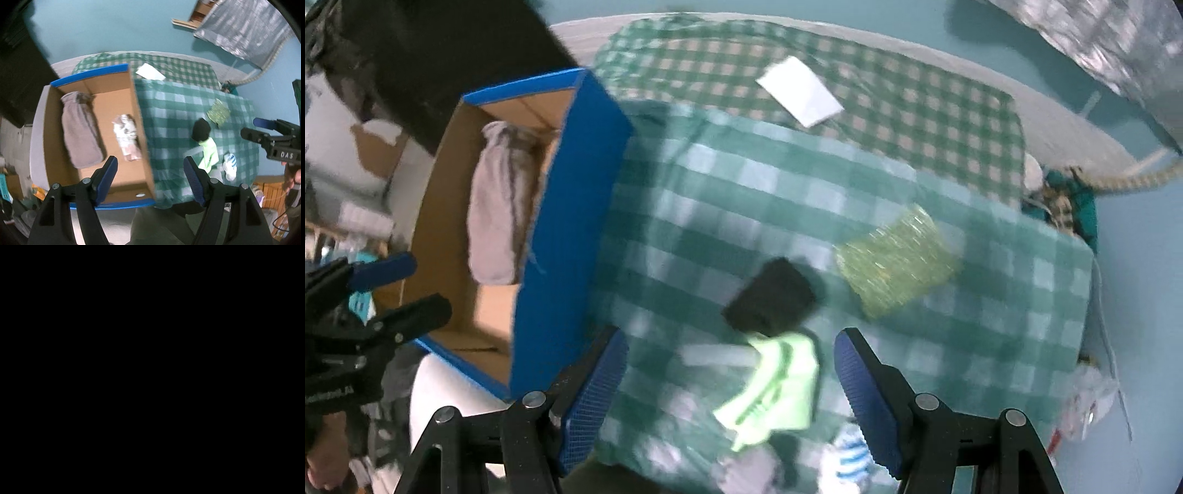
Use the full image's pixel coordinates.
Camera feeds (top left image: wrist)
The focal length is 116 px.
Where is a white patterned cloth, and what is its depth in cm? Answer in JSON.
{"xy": [127, 137], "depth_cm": 26.6}
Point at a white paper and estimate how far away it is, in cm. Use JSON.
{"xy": [150, 71], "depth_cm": 76.0}
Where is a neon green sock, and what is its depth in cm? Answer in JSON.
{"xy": [210, 152], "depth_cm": 31.4}
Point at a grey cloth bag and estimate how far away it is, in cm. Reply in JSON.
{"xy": [81, 129], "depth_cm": 26.6}
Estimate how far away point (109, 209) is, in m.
0.161
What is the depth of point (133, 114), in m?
0.328
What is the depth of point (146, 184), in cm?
28.4
